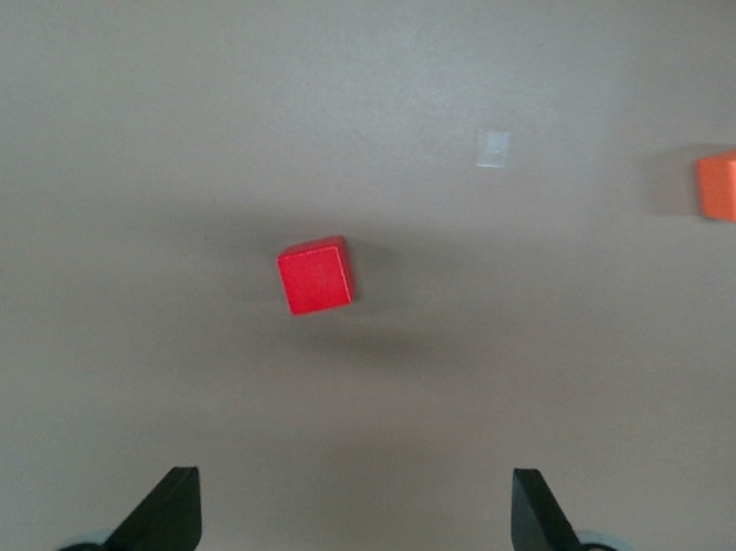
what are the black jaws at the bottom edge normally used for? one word gripping
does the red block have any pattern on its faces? no, its faces look plain red with no pattern.
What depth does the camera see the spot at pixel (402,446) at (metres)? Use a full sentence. Measured from the camera, the spot at pixel (402,446) is 0.497 m away.
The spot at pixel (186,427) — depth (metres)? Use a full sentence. The spot at pixel (186,427) is at a depth of 0.501 m.
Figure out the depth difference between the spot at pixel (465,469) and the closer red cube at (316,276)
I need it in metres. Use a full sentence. The front-to-back separation from the red cube at (316,276) back to the spot at pixel (465,469) is 0.091 m.
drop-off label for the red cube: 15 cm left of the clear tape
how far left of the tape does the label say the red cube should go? 15 cm
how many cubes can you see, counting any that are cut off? two cubes
